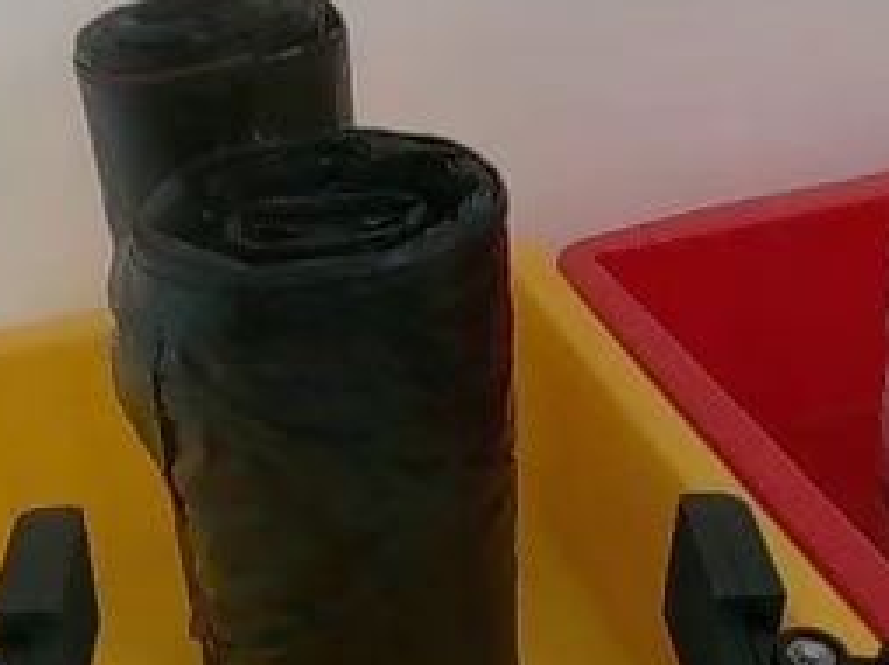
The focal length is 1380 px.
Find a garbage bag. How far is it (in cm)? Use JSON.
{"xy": [309, 292], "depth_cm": 15.9}
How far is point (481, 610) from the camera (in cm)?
19.6
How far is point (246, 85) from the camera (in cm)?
24.5
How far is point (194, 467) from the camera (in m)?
0.185
